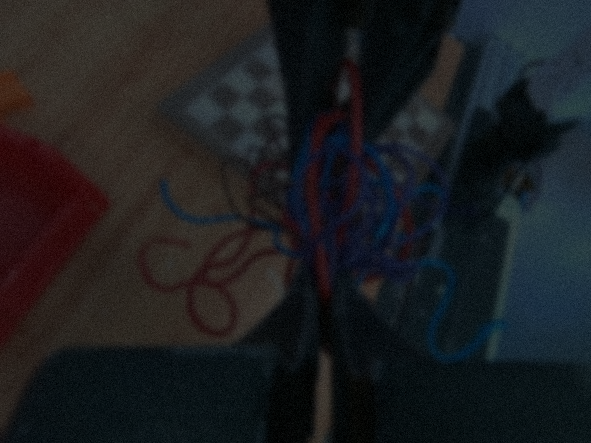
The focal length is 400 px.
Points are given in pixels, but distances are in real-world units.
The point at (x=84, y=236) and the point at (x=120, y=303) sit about 7.2 centimeters from each other.
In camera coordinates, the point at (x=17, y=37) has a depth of 44.5 centimeters.
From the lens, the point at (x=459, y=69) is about 67.5 centimeters away.
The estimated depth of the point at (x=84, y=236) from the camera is 38.9 centimeters.
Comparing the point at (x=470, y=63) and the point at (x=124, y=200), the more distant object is the point at (x=470, y=63).
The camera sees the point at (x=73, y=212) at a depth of 35.2 centimeters.
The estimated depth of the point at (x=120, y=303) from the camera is 37.7 centimeters.
